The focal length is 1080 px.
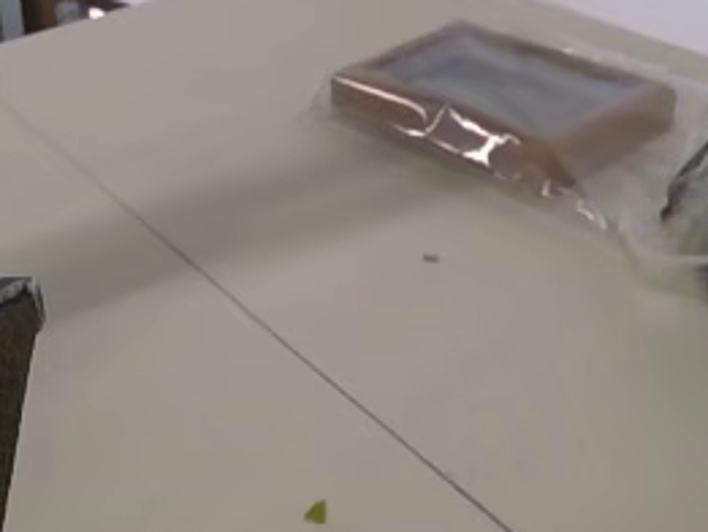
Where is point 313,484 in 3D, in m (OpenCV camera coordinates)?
(-0.016, 0.083, 0.408)

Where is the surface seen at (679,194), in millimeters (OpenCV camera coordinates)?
(149, -33, 509)

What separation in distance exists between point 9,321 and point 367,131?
568 millimetres

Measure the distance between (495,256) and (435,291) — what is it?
0.046m

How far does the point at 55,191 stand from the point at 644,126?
0.324 m

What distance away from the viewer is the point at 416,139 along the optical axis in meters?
0.623

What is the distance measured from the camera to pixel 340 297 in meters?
0.514

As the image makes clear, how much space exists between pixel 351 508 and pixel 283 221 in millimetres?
212

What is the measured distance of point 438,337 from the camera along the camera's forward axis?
1.602ft

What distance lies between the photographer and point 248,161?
0.627 meters

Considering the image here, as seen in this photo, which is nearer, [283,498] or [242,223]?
[283,498]

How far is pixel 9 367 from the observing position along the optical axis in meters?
0.089

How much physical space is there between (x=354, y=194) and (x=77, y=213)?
153 mm

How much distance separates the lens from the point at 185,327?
0.490 m

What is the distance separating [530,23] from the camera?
749mm

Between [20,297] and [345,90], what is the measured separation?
567mm

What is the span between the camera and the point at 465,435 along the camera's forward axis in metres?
0.434

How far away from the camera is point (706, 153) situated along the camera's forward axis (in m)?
0.499

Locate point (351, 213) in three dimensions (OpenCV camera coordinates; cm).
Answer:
(-0.3, -2.8, 58.1)
